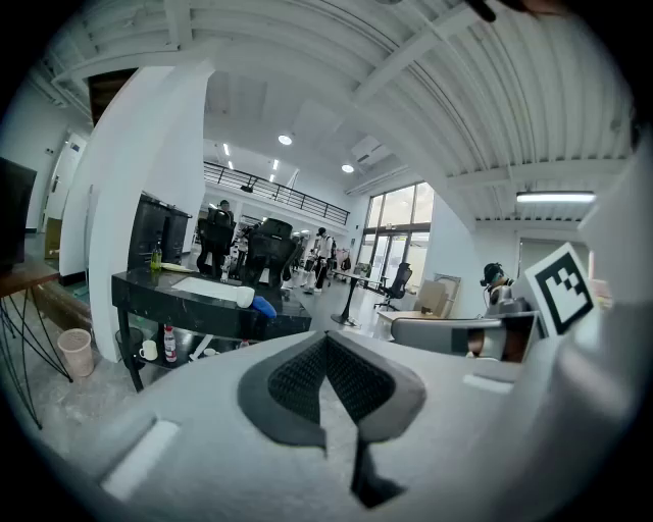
- From pixel (433, 299), how far is the mug at (246, 297)? (in feet) Digits only.
= 13.9
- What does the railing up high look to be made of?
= It looks like dark metal.
- Range to pixel (218, 331)? (in feet) Digits only.
= 1.9
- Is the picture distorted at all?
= Yes, a wide fisheye lens bends straight lines and leaves the corners dark.
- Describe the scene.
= A gripper with dark, textured fingers is in the foreground of a large, white-walled room with a ribbed ceiling. A black table with a few items on it stands to the left, with office chairs and people further back. Tall windows and a railed upper level are visible in the background.
- Please report the distance between the lens and the mug at (246, 297). (in feet) Digits only.
= 2.1
- Between pixel (408, 207) and pixel (218, 331), how far is it? (in feet) Digits only.
= 20.4
